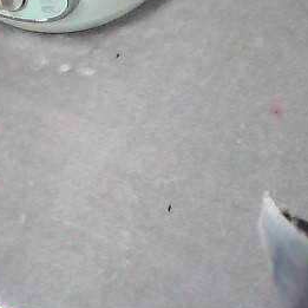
Q1. What's the z-distance of the worktop near (197, 127) from the camera (centimetres)? Answer in JSON.
A1. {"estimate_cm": 48.6}

Q2. Find the distance between the point at (279, 22) and the camera. Report lengths in centimetres. Answer in JSON.
A2. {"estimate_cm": 53.3}

Q3. Say the depth of the point at (213, 66). Report lengths in centimetres. Answer in JSON.
A3. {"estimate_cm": 51.3}

